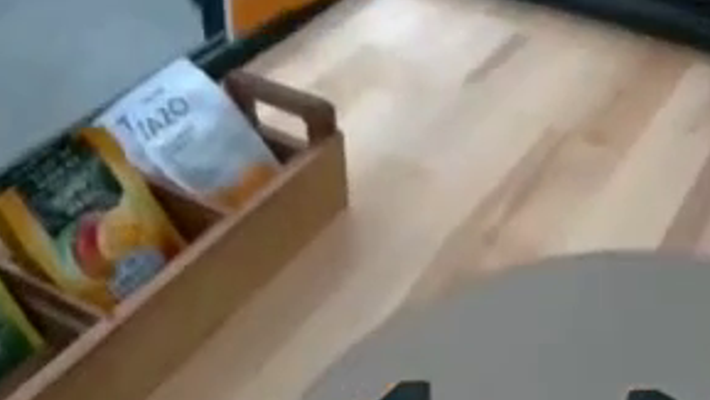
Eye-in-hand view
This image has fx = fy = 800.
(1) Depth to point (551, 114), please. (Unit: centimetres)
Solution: 52.5 cm.
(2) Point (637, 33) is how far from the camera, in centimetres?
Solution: 60.1 cm.
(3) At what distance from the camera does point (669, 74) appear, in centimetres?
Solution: 55.6 cm.
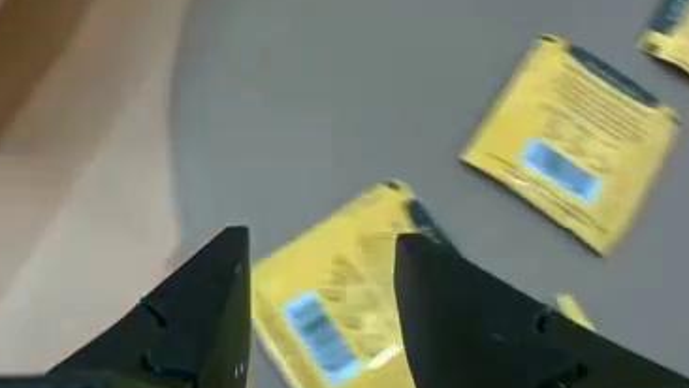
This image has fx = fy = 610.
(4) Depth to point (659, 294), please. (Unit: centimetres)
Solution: 24.1 cm.
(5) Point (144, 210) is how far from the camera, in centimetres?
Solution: 21.6 cm.
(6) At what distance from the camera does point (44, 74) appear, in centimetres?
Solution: 22.4 cm.
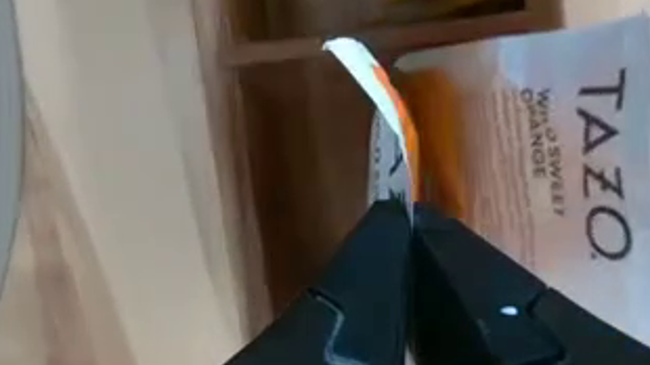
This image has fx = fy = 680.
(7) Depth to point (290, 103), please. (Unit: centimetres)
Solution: 19.6 cm.
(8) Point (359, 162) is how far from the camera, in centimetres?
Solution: 19.7 cm.
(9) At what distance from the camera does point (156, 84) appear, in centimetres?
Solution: 20.3 cm.
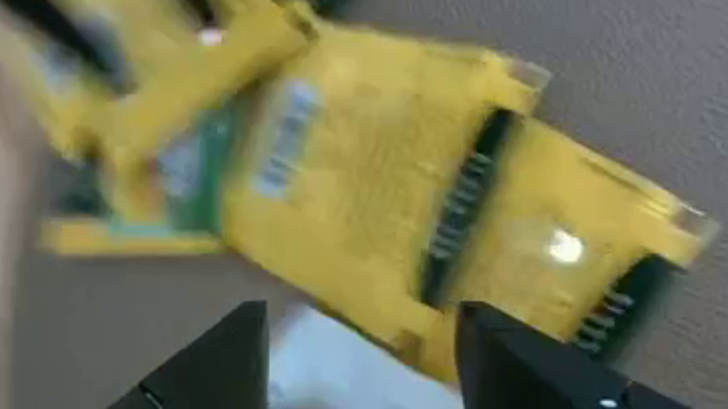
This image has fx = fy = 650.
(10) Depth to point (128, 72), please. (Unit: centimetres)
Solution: 19.4 cm.
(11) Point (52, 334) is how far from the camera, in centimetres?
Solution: 21.3 cm.
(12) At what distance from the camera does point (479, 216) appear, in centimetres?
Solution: 14.3 cm.
